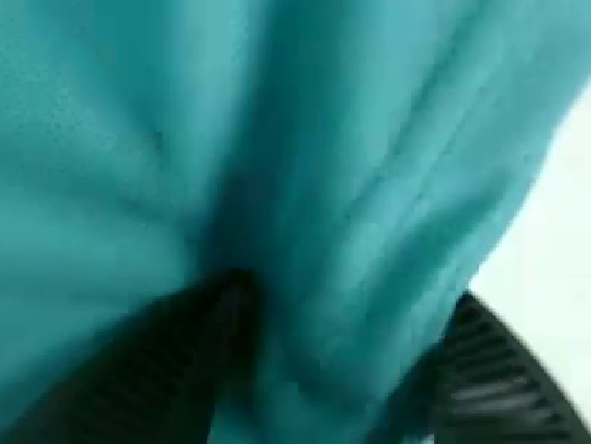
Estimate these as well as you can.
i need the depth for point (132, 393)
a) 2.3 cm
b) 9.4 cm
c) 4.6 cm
b
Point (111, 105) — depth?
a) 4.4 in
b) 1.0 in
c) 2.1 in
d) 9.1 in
a
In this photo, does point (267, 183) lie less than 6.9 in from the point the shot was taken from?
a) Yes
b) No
a
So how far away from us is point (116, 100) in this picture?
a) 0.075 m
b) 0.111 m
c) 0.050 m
b
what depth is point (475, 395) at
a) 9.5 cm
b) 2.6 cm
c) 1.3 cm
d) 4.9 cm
a
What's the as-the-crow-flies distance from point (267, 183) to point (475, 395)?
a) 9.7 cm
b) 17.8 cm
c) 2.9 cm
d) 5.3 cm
d
